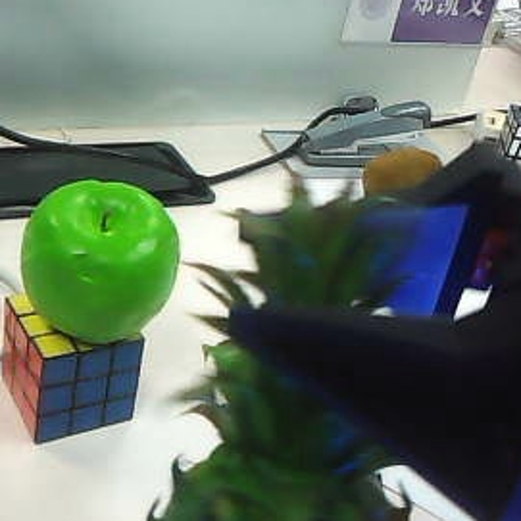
How broad is the apple? Tell me briefly. Answer: Looks like 7.5 cm.
